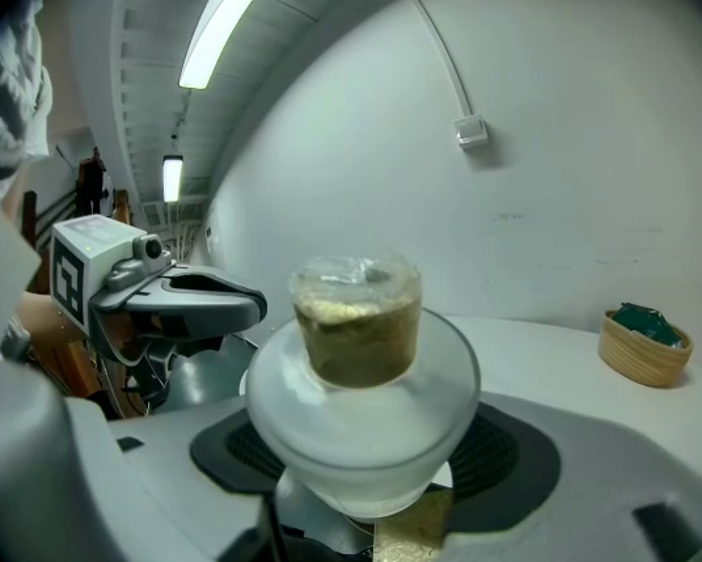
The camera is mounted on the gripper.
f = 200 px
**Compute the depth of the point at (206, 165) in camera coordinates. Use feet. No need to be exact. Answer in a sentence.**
Relative to the camera, the point at (206, 165) sits at a depth of 8 feet.

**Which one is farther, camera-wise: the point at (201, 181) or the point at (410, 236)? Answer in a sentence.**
In terms of distance to the camera, between the point at (201, 181) and the point at (410, 236) the larger belongs to the point at (201, 181).

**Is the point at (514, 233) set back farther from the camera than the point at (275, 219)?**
No.

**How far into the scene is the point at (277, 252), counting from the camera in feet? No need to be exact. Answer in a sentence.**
In camera coordinates, the point at (277, 252) has a depth of 5 feet.

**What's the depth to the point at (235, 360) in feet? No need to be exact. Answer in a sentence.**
The camera sees the point at (235, 360) at a depth of 8 feet.

